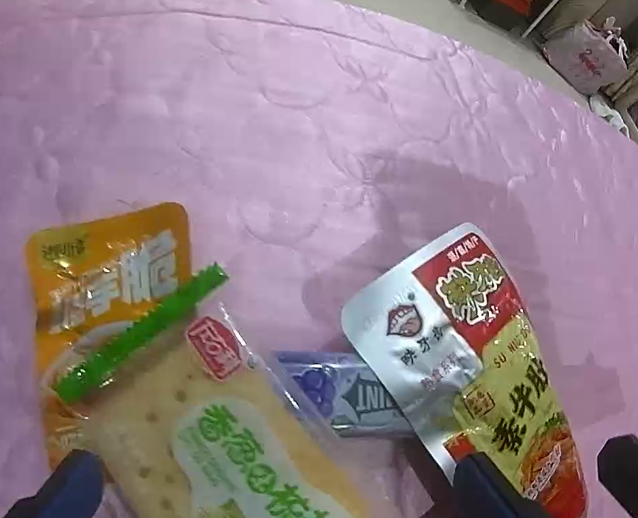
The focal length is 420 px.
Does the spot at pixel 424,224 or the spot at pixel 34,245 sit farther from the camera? Probably the spot at pixel 424,224.
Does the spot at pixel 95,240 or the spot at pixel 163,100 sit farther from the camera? Probably the spot at pixel 163,100.
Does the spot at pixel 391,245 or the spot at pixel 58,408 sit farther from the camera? Probably the spot at pixel 391,245.
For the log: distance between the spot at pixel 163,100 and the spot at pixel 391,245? Close to 12.5 cm.
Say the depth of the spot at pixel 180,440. It's 10.4 cm away.
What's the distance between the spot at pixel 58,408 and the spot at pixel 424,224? Roughly 17.2 cm in a straight line.
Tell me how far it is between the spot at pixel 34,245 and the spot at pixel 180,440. About 8.9 cm.
